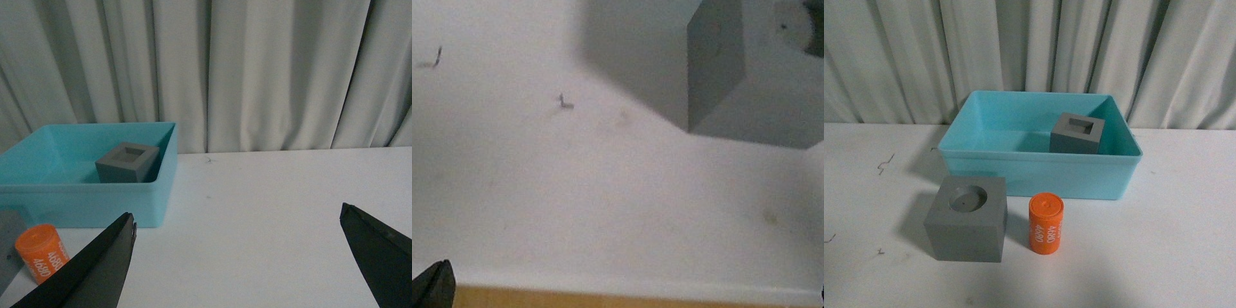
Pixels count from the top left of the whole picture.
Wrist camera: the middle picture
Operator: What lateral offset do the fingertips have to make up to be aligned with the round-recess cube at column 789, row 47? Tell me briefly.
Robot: About 101 mm right.
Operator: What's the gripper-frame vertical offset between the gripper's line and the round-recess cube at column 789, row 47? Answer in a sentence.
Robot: Jog 3 mm up.
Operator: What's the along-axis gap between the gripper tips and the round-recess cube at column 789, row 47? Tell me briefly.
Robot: Still 171 mm.
